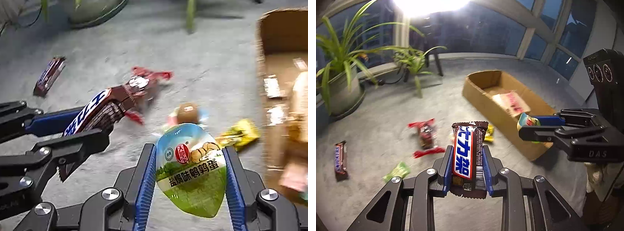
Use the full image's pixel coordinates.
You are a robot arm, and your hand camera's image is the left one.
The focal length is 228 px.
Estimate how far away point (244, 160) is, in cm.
21.6
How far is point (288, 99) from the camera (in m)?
0.24
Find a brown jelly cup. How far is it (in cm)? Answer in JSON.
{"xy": [187, 113], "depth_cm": 24.4}
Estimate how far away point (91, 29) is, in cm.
41.6
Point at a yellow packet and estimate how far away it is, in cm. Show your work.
Pixel: (239, 134)
Endpoints: (230, 126), (246, 147)
Size in the image = √((246 - 230)² + (147 - 126)²) = 26 px
True size ≈ 2.8 cm
Distance = focal length · true size / size in the image = 228 · 2.8 / 26 = 24.6 cm
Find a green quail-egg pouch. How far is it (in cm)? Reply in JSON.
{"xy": [191, 174], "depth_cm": 11.1}
